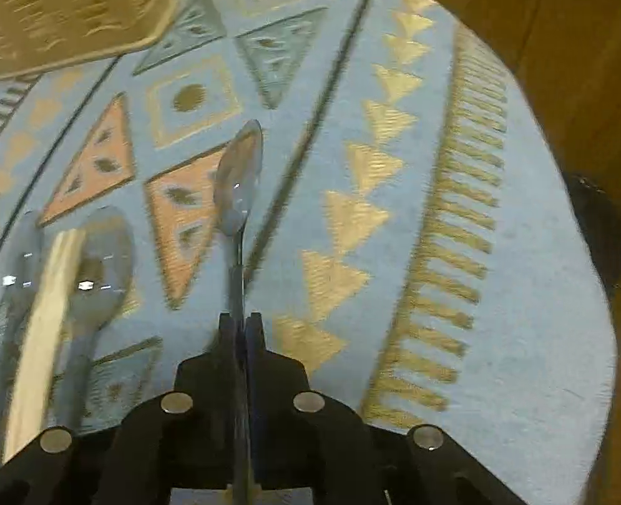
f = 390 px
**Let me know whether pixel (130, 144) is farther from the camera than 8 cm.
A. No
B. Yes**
B.

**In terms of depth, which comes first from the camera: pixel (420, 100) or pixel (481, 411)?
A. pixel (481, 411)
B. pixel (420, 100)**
A.

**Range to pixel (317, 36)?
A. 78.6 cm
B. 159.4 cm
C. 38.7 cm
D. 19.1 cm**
D.

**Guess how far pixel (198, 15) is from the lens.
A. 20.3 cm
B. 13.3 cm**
A.

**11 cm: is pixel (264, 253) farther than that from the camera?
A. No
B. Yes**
B.

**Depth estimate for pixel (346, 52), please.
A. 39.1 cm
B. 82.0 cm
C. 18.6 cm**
C.

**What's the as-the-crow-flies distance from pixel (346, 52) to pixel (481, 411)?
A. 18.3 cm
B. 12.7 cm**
A.

